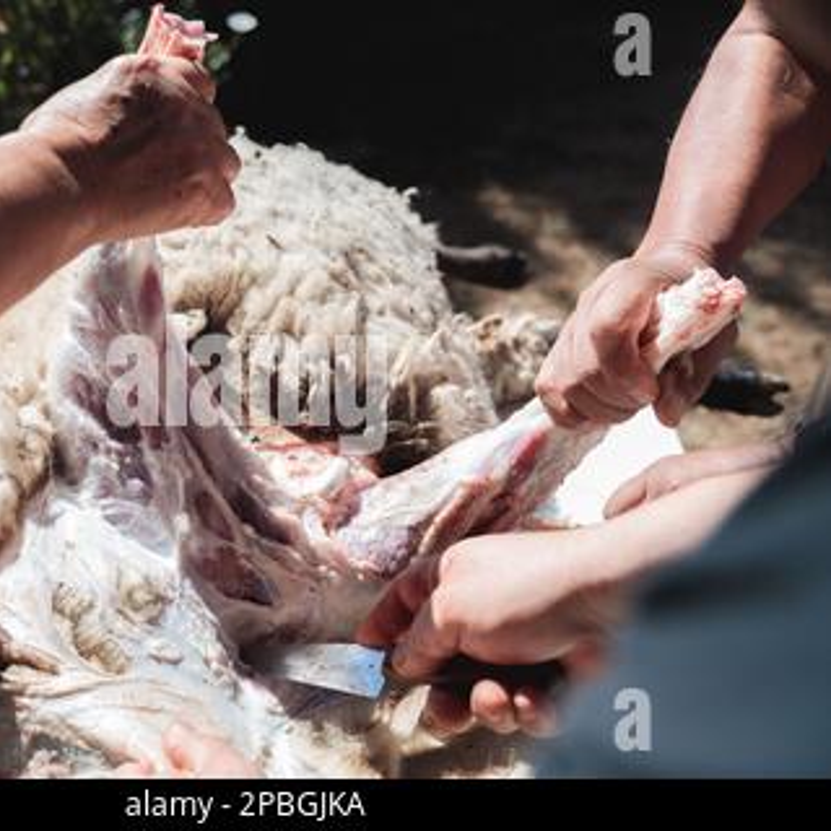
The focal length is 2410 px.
I'm wondering whether the knife is less wide than 0.2 feet. (Y/N)
Y.
What is the true 3D distance from the knife @ x=380, y=671 to the sheep carcass @ x=209, y=562?
About 0.5 feet.
What distance is the knife from the camera at?
About 5.8 feet.
How far into the scene is the sheep carcass @ x=209, y=562, counting from the camera?
About 6.0 feet.
